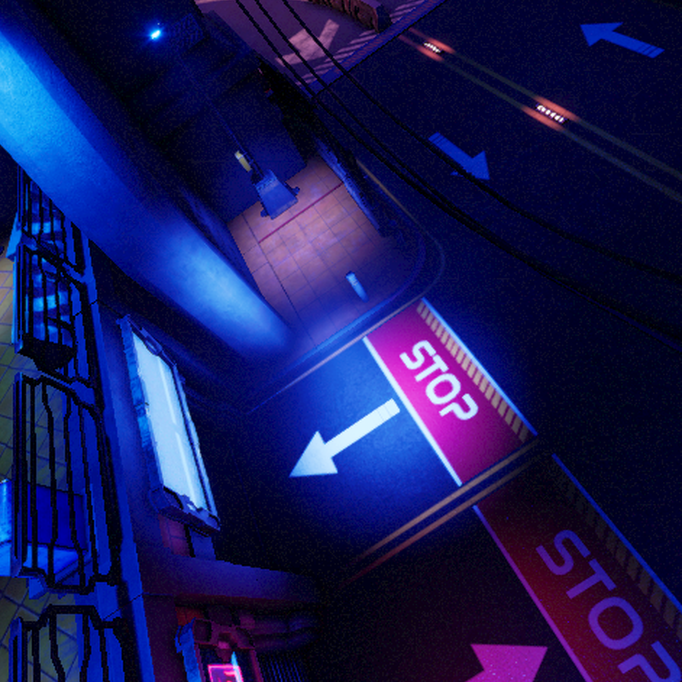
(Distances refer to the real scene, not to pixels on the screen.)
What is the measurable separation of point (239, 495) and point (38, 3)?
1214 cm

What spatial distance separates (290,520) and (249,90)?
11.8 m

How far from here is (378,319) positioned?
38.6 feet

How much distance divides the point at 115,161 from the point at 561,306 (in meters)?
9.11

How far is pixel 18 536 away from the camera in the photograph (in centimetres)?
455

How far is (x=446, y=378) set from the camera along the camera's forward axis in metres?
10.2

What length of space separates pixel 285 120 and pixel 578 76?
9747mm

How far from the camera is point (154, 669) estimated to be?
183 inches

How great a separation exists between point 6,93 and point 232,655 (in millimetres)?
8814

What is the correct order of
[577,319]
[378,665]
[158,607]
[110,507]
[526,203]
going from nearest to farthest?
[158,607] < [110,507] < [378,665] < [577,319] < [526,203]

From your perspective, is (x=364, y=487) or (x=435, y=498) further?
(x=364, y=487)

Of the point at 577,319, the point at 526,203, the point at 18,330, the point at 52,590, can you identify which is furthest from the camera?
the point at 526,203

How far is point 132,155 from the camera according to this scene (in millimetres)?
8462

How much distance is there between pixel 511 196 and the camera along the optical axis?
471 inches

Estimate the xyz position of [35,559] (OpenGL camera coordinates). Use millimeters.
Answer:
(-2951, -2125, -4560)

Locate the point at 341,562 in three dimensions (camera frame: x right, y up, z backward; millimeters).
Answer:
(18, -4432, -9175)

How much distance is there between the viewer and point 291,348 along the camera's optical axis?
480 inches

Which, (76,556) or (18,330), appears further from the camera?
(18,330)

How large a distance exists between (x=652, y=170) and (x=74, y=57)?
13591mm

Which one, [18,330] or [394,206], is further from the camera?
[394,206]

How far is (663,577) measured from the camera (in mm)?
7034

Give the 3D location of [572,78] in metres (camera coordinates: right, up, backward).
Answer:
(6.64, 7.47, -13.14)

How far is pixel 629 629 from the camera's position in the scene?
6902 mm
